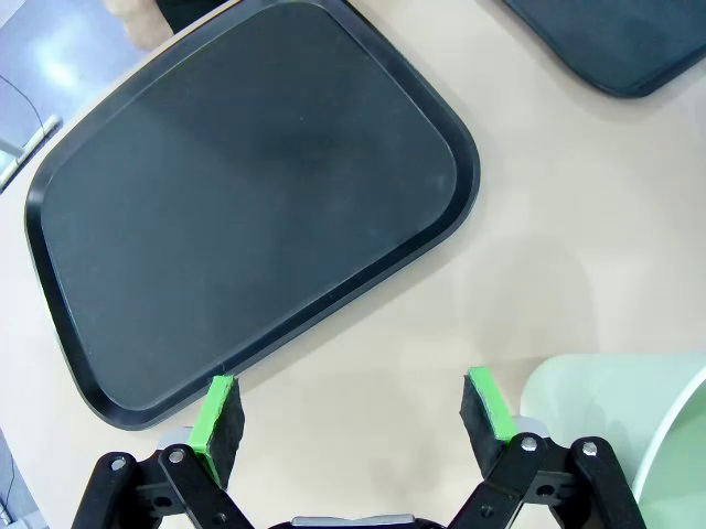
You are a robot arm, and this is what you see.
Prompt: What's the 3D distance the spot at x=288, y=363 to the spot at x=193, y=449? I need it in centimetres. Leave out the unit.
Response: 16.1

Prompt: Next: the spot at x=99, y=89 or the spot at x=673, y=315, which is closer to the camera?
Response: spot at x=673, y=315

Prompt: Give me the depth of the spot at x=333, y=39. I need it in centimetres. Leave out the unit.
Response: 28.0

